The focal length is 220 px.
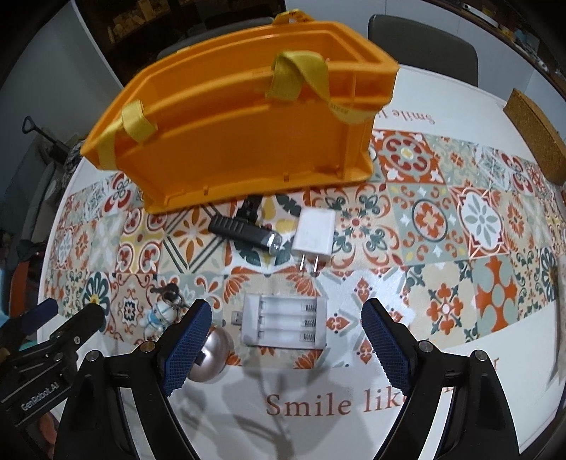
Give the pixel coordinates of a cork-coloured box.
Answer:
(534, 138)

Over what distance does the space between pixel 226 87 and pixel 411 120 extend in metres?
0.305

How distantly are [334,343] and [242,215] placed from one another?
0.150 m

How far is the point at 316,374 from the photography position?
0.573 ft

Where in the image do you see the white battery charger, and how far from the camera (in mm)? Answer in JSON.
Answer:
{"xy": [285, 324], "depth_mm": 189}

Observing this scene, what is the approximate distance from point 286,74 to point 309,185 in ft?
0.432

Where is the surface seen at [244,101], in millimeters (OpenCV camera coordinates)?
(-30, -102, 131)

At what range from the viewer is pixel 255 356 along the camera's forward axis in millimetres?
187

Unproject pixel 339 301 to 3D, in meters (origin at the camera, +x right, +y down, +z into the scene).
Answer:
(0.050, 0.054, 0.196)

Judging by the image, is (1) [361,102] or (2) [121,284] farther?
(2) [121,284]

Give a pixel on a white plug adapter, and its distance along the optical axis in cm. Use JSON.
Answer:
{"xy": [315, 234], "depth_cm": 19.9}

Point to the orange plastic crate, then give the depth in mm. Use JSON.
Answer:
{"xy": [241, 142], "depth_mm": 176}

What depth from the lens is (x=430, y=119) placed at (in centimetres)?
27.0

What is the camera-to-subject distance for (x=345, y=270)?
20.6cm

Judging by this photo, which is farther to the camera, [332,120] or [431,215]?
[431,215]

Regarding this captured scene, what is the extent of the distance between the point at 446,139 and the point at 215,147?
13.46 inches

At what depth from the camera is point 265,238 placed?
196 millimetres

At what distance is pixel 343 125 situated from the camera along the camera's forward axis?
160 millimetres

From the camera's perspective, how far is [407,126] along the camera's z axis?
267 millimetres

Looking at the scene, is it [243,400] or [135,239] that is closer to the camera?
[243,400]

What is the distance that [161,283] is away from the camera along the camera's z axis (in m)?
0.225
